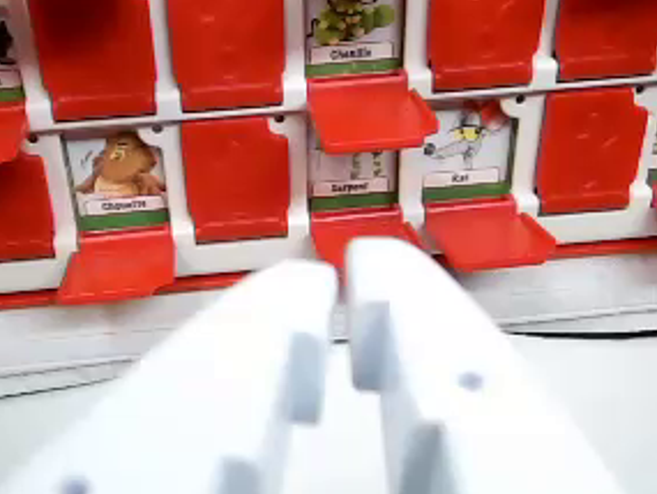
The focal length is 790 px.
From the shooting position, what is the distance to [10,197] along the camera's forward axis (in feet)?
0.668

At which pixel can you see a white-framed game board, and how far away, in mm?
[275, 5], 187 mm

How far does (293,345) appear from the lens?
0.085 meters

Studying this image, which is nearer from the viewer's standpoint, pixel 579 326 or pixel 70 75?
pixel 70 75

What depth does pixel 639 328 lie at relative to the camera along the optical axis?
256mm

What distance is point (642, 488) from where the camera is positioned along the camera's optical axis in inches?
9.66

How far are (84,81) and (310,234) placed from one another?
7.4 centimetres

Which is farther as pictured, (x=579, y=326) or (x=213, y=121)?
(x=579, y=326)

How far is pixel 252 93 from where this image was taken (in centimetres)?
19.7

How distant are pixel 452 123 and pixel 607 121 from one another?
0.132 feet

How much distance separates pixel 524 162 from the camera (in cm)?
22.6

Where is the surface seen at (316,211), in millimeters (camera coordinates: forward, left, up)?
(227, 3, 10)

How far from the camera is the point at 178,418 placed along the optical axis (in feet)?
0.235

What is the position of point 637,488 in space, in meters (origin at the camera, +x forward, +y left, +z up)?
(0.245, -0.087, -0.068)

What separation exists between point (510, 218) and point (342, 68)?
6.4 centimetres

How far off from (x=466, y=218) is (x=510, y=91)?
0.038 m

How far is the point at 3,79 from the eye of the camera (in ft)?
0.627

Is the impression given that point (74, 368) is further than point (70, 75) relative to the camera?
Yes
